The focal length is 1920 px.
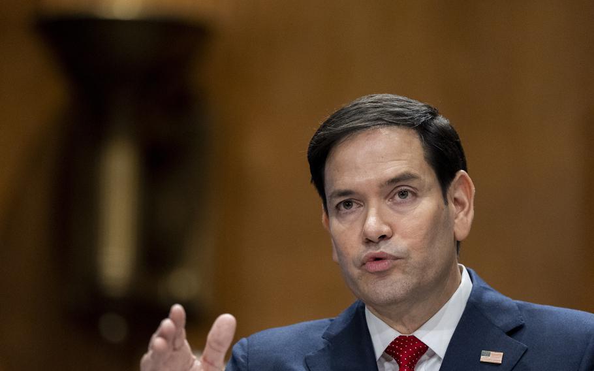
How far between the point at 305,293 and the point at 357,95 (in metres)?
0.96

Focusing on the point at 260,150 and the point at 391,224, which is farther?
the point at 260,150

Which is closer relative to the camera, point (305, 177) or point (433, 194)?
point (433, 194)

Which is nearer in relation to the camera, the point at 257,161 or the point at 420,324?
the point at 420,324

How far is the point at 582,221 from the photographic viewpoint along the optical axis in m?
8.73

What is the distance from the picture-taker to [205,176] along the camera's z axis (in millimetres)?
9094

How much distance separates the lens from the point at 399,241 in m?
4.95

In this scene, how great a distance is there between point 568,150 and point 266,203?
143cm

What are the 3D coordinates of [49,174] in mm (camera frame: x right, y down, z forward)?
(-1163, -51, 9023)

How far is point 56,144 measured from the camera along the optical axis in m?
9.07

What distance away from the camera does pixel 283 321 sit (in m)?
8.90

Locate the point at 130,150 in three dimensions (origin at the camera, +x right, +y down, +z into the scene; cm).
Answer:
(-78, -16, 897)

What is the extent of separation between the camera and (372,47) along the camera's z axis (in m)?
9.07

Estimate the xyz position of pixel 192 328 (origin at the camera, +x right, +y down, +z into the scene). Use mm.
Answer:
(-482, 663, 8875)

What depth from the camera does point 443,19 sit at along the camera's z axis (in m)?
9.08

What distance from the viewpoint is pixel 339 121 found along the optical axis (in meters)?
5.29

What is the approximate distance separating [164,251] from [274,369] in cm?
370

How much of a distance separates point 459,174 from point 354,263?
1.64 feet

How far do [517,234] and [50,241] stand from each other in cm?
217

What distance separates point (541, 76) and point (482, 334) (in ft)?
13.2

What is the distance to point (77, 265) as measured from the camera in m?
8.87
